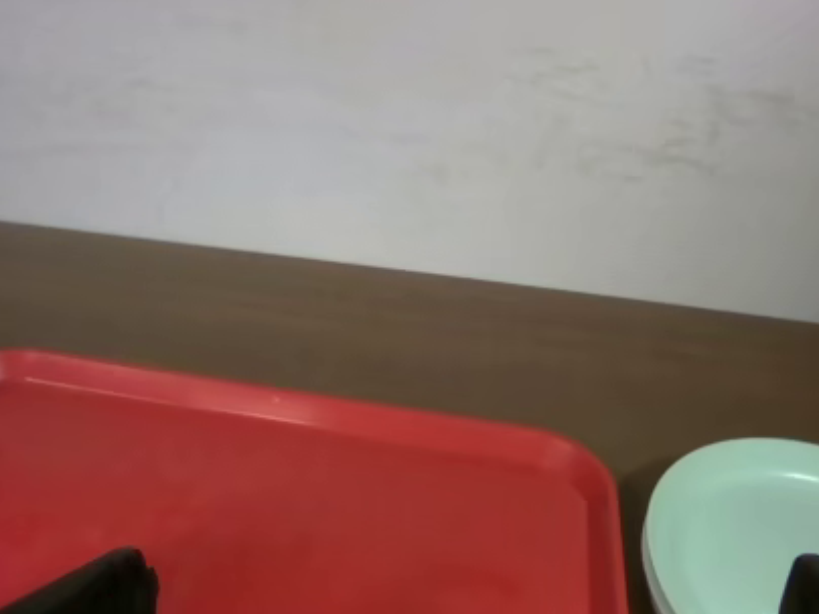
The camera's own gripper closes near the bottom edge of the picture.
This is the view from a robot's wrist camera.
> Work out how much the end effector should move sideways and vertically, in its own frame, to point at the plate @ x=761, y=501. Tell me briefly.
Shift 16.1 cm right and 15.6 cm down.
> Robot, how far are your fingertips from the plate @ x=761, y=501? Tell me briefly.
It's 31.4 cm.
